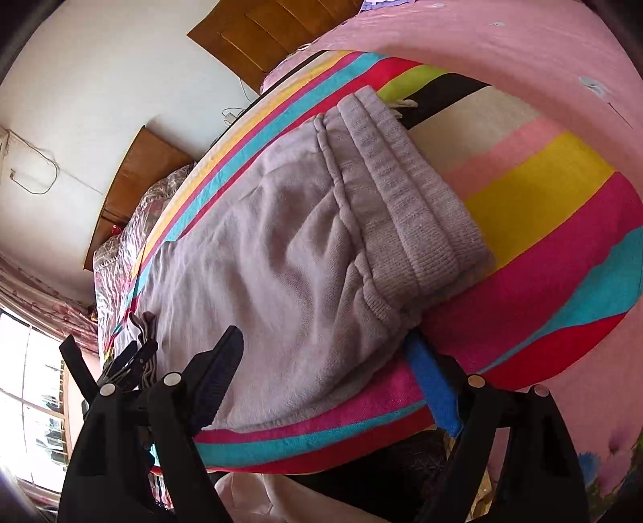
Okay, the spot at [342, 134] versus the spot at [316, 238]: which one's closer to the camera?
spot at [316, 238]
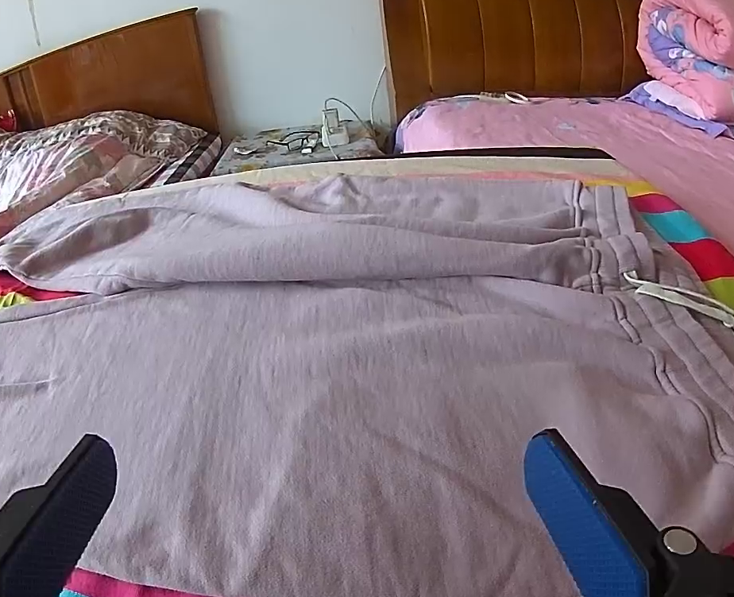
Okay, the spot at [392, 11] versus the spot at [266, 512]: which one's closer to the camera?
spot at [266, 512]
